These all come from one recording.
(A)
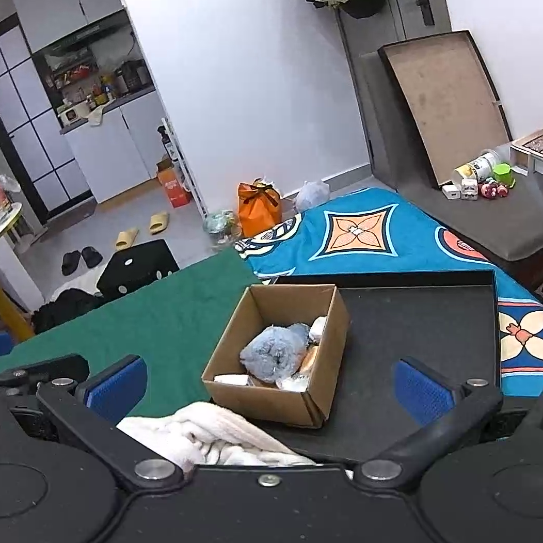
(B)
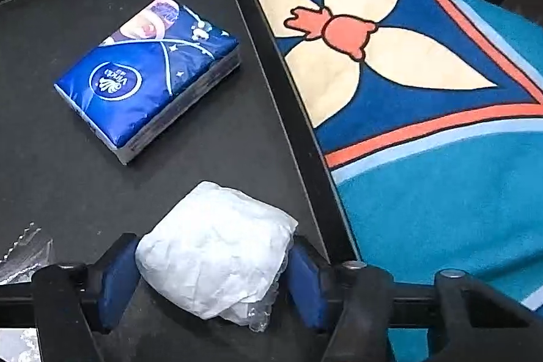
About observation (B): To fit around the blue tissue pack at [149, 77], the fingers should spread 68 millimeters.
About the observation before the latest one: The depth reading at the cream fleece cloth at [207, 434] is 436 millimeters.
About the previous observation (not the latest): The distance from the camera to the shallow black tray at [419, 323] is 574 millimeters.
